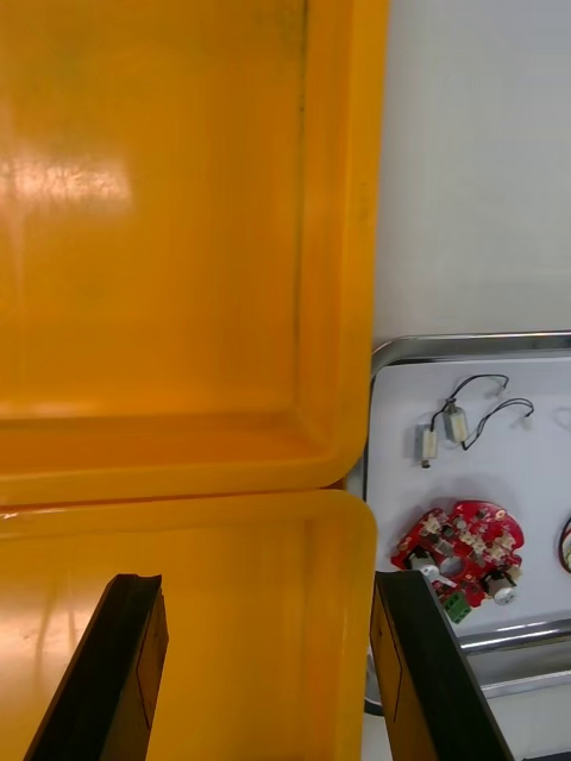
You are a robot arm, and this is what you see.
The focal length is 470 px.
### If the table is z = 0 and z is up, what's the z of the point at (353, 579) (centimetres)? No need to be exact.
7

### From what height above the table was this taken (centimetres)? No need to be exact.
27

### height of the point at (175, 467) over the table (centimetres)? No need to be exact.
6

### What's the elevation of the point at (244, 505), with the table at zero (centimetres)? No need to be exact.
6

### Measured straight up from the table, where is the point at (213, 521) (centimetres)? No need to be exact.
6

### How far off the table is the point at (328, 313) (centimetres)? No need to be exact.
5

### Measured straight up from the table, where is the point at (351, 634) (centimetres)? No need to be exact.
7

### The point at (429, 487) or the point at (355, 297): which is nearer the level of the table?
point at (429, 487)

